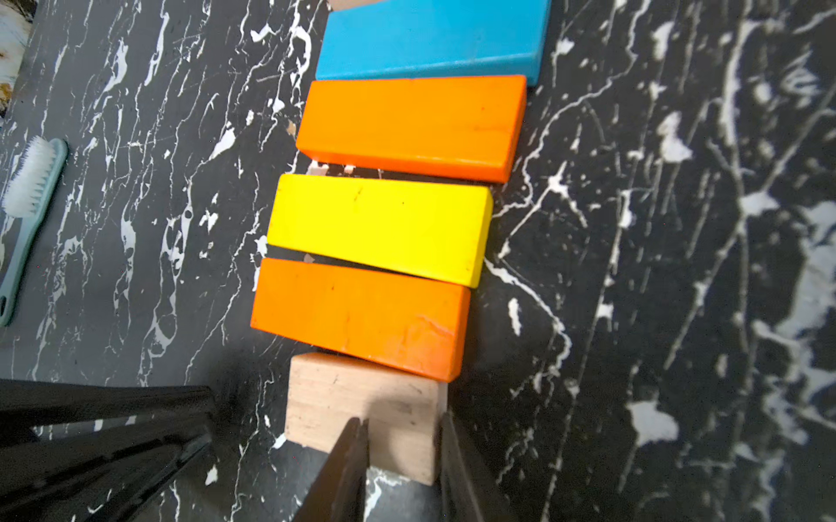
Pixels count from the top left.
The breadth of the wood block @ [393, 319] is about 0.028 m.
